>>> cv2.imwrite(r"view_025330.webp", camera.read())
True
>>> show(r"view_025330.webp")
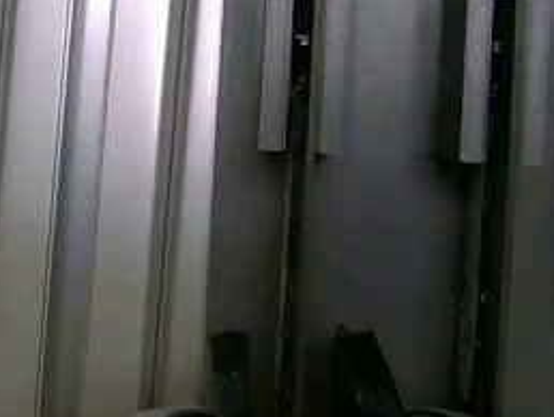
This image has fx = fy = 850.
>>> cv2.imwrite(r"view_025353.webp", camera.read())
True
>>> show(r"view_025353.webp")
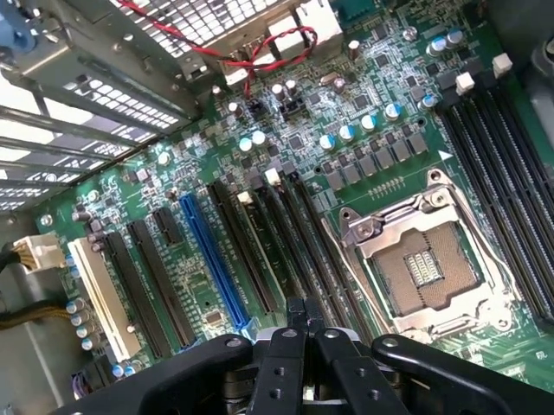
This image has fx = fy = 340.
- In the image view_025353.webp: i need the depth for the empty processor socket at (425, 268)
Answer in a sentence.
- The estimated depth of the empty processor socket at (425, 268) from the camera is 20.1 cm.
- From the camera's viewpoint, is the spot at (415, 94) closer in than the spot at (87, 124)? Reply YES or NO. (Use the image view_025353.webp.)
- NO
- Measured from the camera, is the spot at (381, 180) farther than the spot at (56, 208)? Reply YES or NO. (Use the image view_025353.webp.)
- NO
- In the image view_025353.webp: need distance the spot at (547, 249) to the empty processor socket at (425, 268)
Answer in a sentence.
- The segment joining the spot at (547, 249) and the empty processor socket at (425, 268) has a length of 6.6 cm.
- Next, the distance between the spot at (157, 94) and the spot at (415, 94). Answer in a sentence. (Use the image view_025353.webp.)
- A string stretched from the spot at (157, 94) to the spot at (415, 94) would measure 14.4 cm.
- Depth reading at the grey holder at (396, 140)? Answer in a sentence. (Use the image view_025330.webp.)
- The distance from the camera to the grey holder at (396, 140) is 17.5 cm.
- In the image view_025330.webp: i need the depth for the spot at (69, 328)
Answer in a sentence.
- The spot at (69, 328) is at a depth of 18.9 cm.
